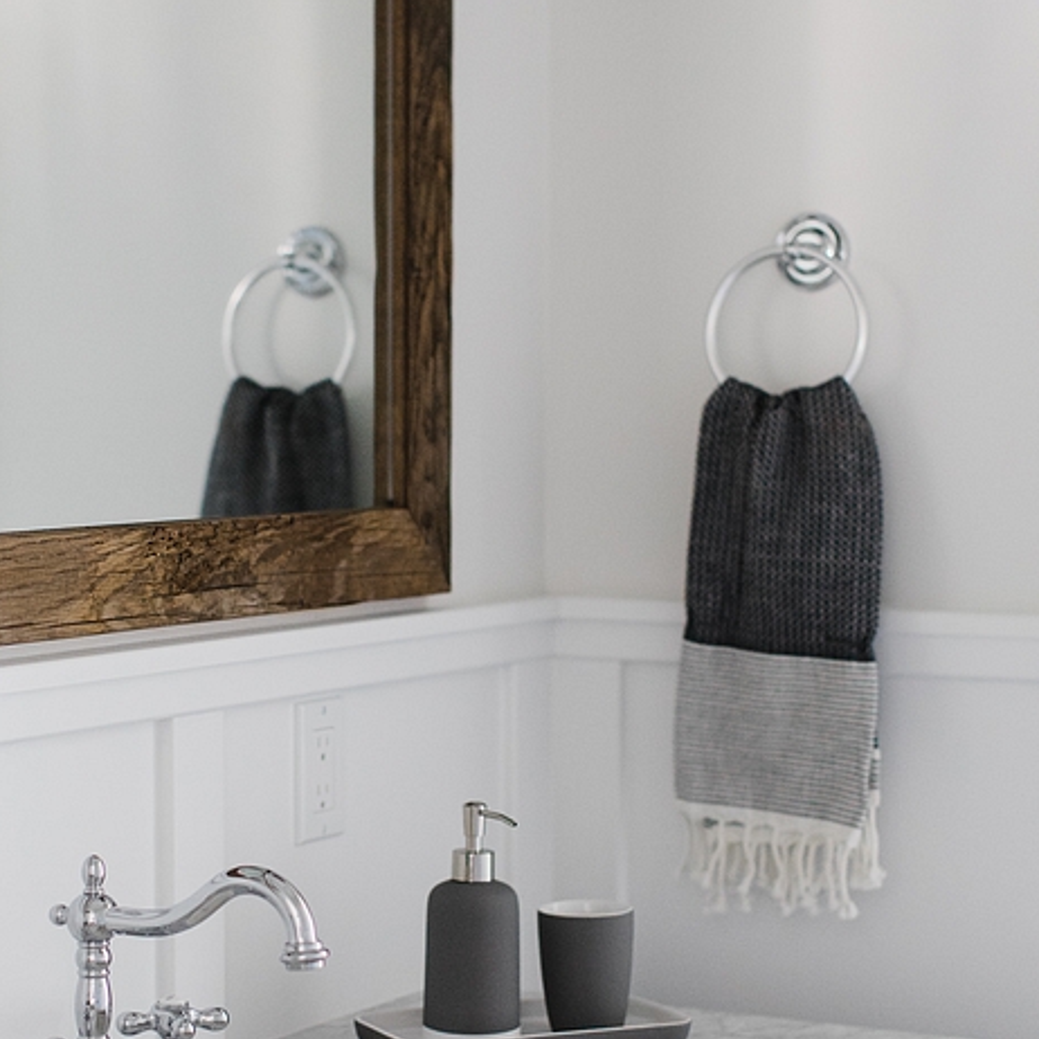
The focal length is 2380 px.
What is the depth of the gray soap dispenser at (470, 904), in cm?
188.0
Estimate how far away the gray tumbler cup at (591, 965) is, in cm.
190.8
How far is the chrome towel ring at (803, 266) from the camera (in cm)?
215.4
